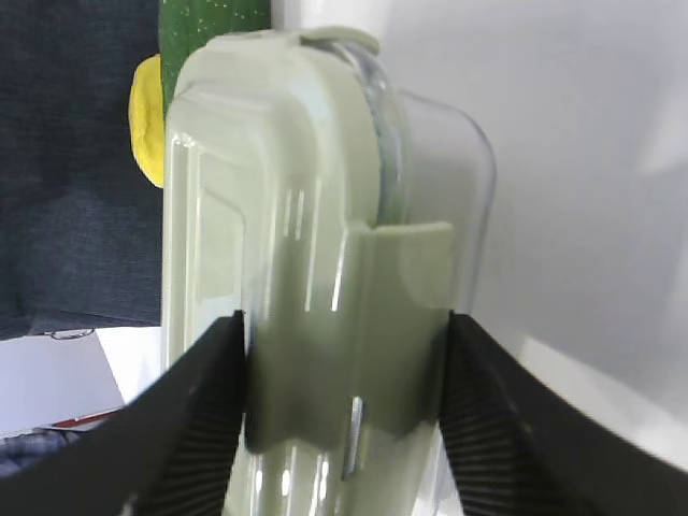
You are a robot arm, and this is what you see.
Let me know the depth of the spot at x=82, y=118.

I'd say 31.0 centimeters.

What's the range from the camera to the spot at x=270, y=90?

Looks like 10.3 centimeters.

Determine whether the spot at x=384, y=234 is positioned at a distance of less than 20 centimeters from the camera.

yes

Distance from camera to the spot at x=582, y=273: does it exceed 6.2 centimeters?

yes

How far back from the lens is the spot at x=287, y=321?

Roughly 9.9 centimeters.

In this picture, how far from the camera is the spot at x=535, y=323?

I'd say 12.8 centimeters.

